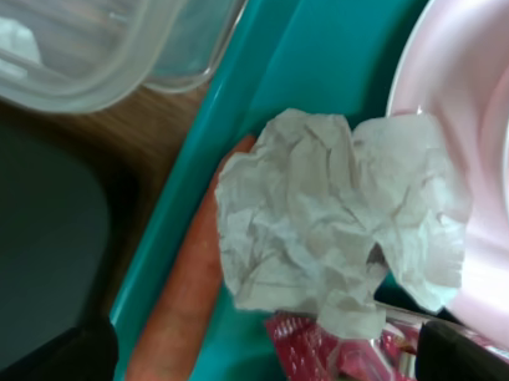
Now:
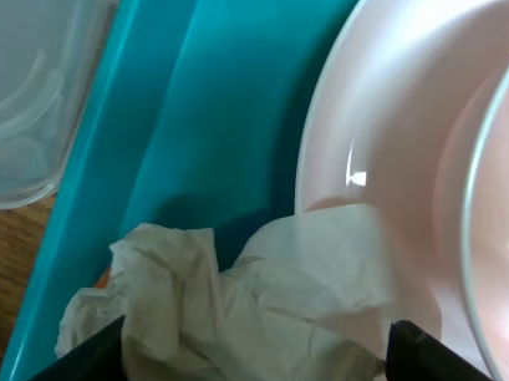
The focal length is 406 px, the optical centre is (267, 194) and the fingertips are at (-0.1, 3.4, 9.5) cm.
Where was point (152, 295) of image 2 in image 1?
[306, 158]
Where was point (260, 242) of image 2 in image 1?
[362, 131]
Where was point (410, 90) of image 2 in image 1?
[481, 35]
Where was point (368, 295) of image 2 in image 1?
[431, 174]
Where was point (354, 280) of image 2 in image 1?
[422, 164]
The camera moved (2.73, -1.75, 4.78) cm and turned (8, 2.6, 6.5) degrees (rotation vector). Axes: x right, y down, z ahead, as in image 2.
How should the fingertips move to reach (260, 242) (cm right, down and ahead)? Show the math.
In image 1: (362, 131)
Lens distortion: small
With the camera's turn undone = (362, 131) rotated by (-8, -2.6, -6.5) degrees = (337, 179)
Shift in x = 337 − 260 = 77 px
Pixels from centre = 337 − 267 = 70 px
Depth = (focal length × move right − pixels from centre × move ahead) ÷ shift = (406 × 2.73 − 70 × 4.78) ÷ 77 = (1108.38 − 334.6) ÷ 77 = 773.78 ÷ 77 = 10.0 cm
Right of the camera = (x − centre x) × depth ÷ focal length = (260 − 267) × 10.0 ÷ 406 = -0.2 cm
Down from the camera = (y − centre y) × depth ÷ focal length = (242 − 194) × 10.0 ÷ 406 = 1.2 cm
From the fingertips = (right, down, depth) − fingertips = (-0.2, 1.2, 10.0) − (-0.1, 3.4, 9.5) = (-0.1, -2.2, 0.5) cm
Between the fingers? maybe
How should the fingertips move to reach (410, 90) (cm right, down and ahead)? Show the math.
In image 1: (481, 35)
Lens distortion: small, but the parallax is too slight for a reliable depth
Estimated depth ≈ 11.7 cm
Right of the camera = (x − centre x) × depth ÷ focal length = (410 − 267) × 11.7 ÷ 406 = 4.1 cm
Down from the camera = (y − centre y) × depth ÷ focal length = (90 − 194) × 11.7 ÷ 406 = -3.0 cm
From the fingertips = (right, down, depth) − fingertips = (4.1, -3.0, 11.7) − (-0.1, 3.4, 9.5) = (4.2, -6.4, 2.2) cm
Between the fingers? no
